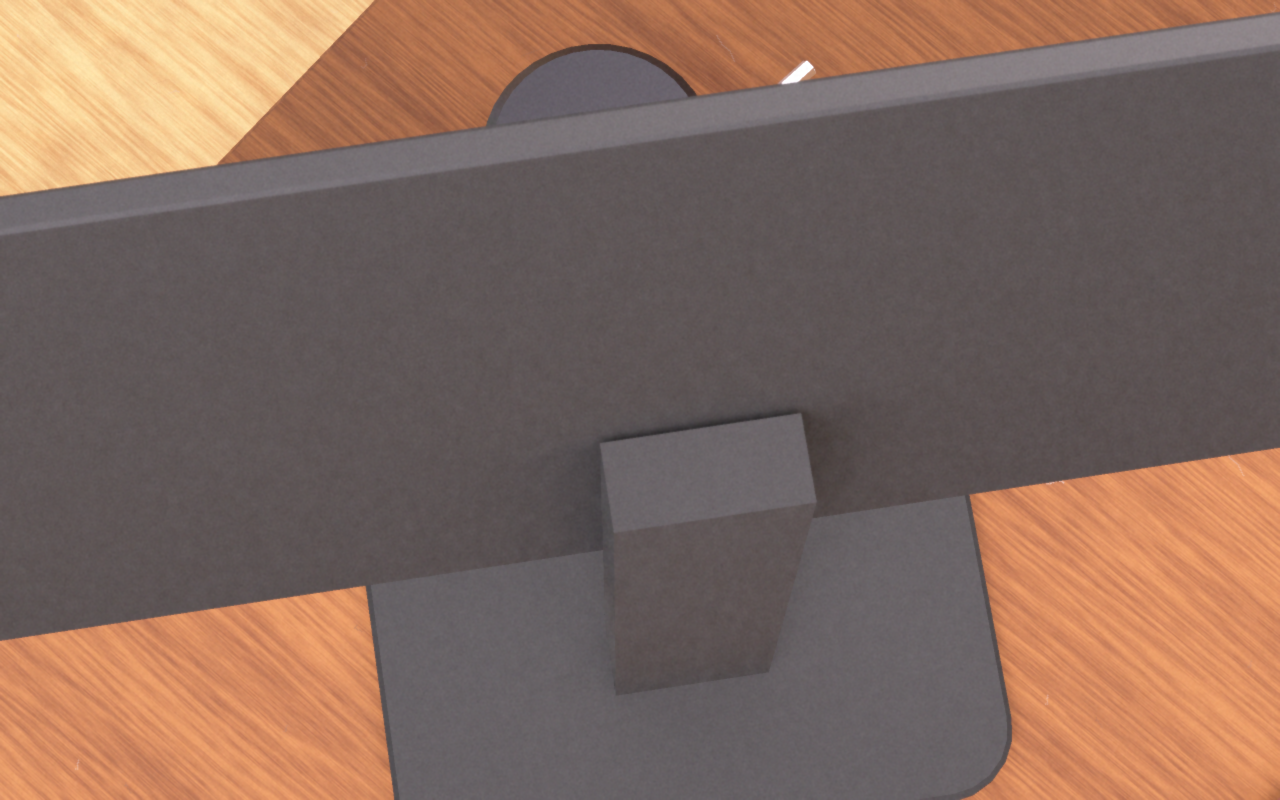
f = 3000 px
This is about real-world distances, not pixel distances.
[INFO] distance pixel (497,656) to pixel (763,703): 96 millimetres
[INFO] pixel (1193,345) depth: 811 millimetres
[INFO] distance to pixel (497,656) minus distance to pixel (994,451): 166 millimetres
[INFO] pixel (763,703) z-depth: 1062 millimetres
